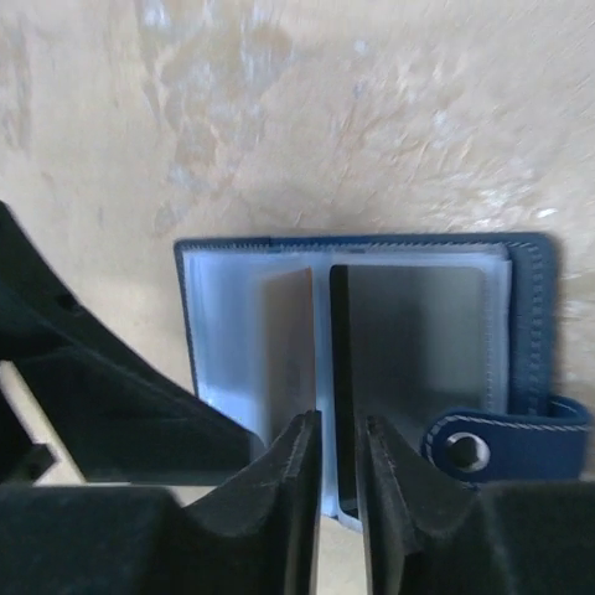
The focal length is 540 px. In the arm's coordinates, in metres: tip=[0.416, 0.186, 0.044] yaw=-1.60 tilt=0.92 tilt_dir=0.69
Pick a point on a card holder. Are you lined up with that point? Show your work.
Card holder: pixel (351, 325)
Where the gripper would land if lowered straight down: (398, 377)
Gap right in the image ≈ -0.018 m
Gap up in the image ≈ 0.014 m
Image right, in the arm's axes = (cos(yaw), sin(yaw)) = (cos(-1.60), sin(-1.60)) = (-0.029, -1.000)
Image up, in the arm's axes = (-sin(yaw), cos(yaw)) = (1.000, -0.029)
Move = gap right · image right + gap up · image up = -0.018 · (-0.029, -1.000) + 0.014 · (1.000, -0.029) = (0.015, 0.018) m
New position = tip + move = (0.416, 0.186) + (0.015, 0.018) = (0.431, 0.204) m
Distance to move = √(0.015² + 0.018²) = 0.023 m
Lined up (within 0.02 m)? 0.023 ≥ 0.02, so no
